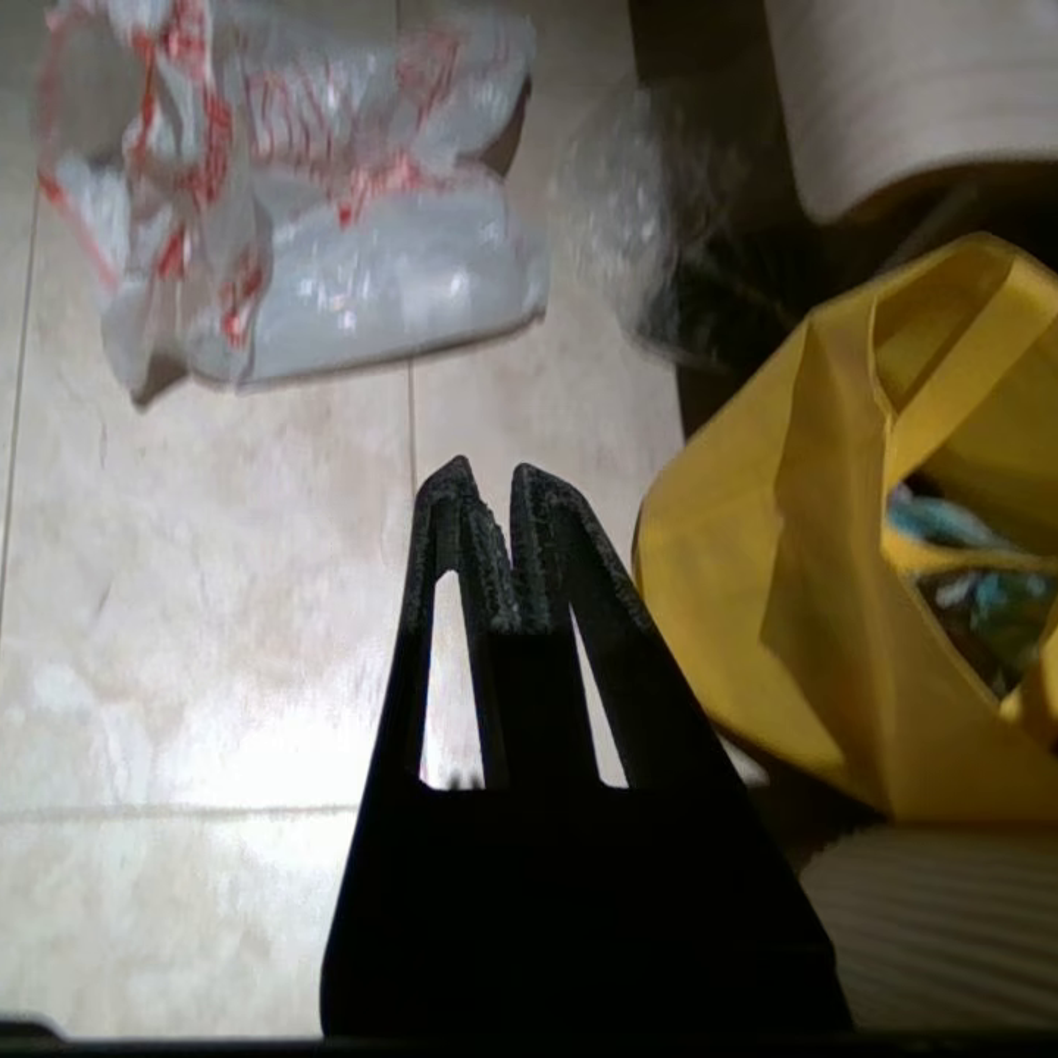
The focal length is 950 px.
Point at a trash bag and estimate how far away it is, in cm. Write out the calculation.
Position in the image: (359, 134)
Opposite edges: (52, 201), (492, 173)
Span in the image = √((492 - 52)² + (201 - 173)²) = 441 px
Real span ≈ 33.9 cm
Depth = focal length × real span / span in the image = 950 × 33.9 / 441 = 73.0 cm
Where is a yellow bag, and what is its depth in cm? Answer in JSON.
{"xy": [960, 376], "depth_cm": 43.6}
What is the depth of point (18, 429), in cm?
72.3
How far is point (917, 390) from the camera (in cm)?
45.3
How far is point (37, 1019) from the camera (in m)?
0.622
